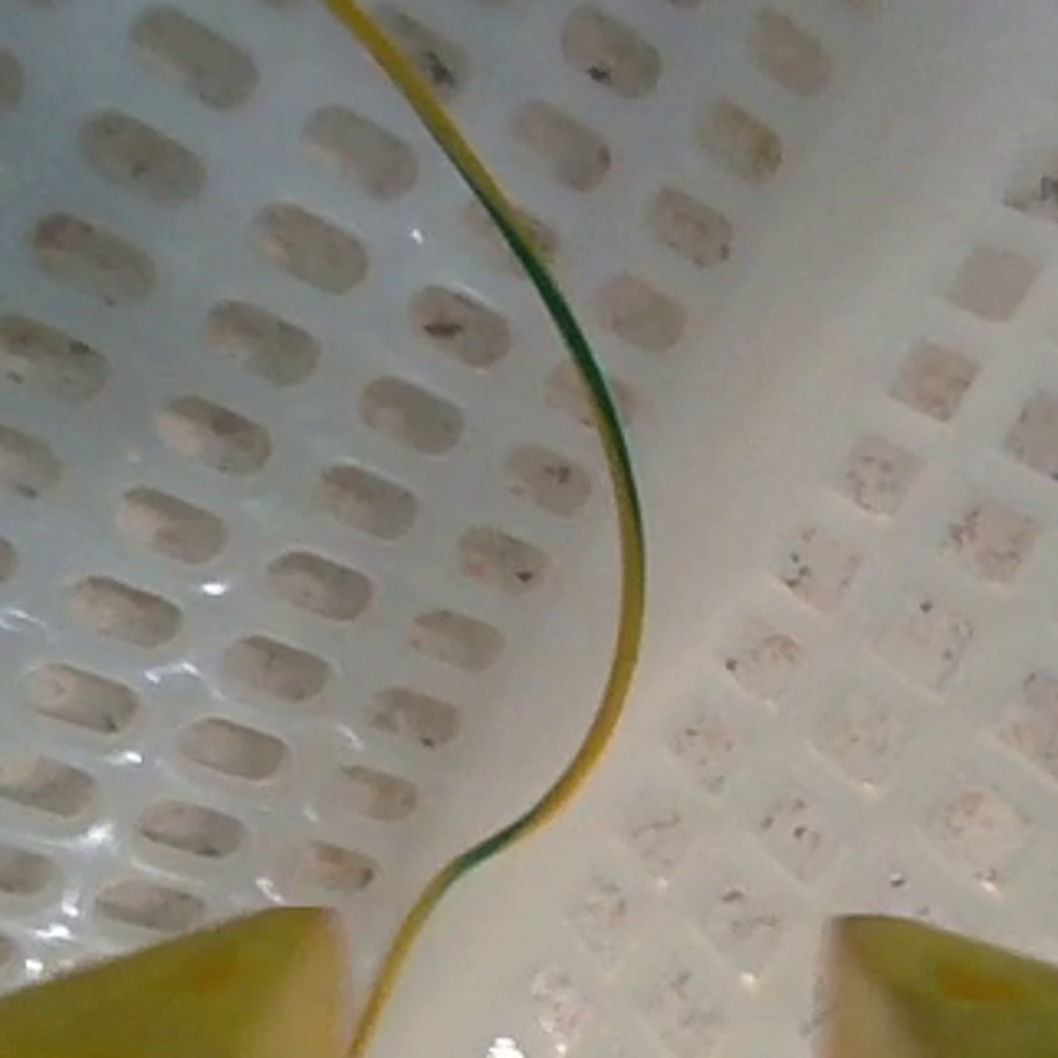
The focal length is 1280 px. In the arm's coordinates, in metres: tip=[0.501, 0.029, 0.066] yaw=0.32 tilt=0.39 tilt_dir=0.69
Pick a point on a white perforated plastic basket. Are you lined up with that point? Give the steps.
White perforated plastic basket: pixel (8, 218)
Going straight down, the gripper lands at: (411, 684)
Gap right in the image ≈ -0.034 m
Gap up in the image ≈ 0.050 m
Image right, in the arm's axes = (cos(yaw), sin(yaw)) = (cos(0.32), sin(0.32)) = (0.949, 0.315)
Image up, in the arm's axes = (-sin(yaw), cos(yaw)) = (-0.315, 0.949)
Move = gap right · image right + gap up · image up = -0.034 · (0.949, 0.315) + 0.050 · (-0.315, 0.949) = (-0.048, 0.037) m
Target = tip + move = (0.501, 0.029) + (-0.048, 0.037) = (0.453, 0.066) m
Length of the move = √((-0.048)² + 0.037²) = 0.061 m
Lined up (within 0.02 m)? 0.061 ≥ 0.02, so no
